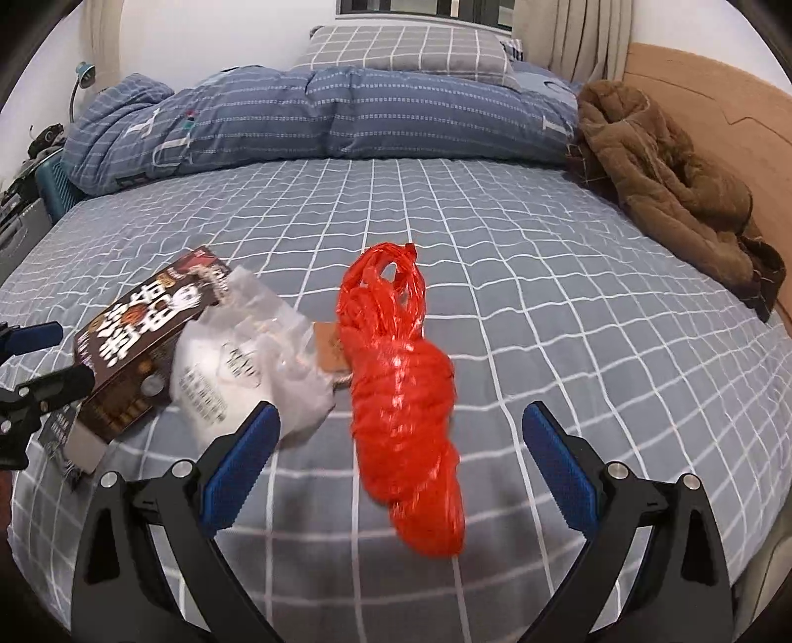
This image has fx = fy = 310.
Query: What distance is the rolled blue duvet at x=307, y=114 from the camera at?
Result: Around 49.8 cm.
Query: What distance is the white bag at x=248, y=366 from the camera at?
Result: Around 14.8 cm.
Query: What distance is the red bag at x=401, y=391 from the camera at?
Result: Around 13.4 cm.
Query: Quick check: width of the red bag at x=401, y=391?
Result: My estimate is 5.1 cm.
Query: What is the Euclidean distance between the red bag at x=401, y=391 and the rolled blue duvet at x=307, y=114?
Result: 61.6 cm or so.
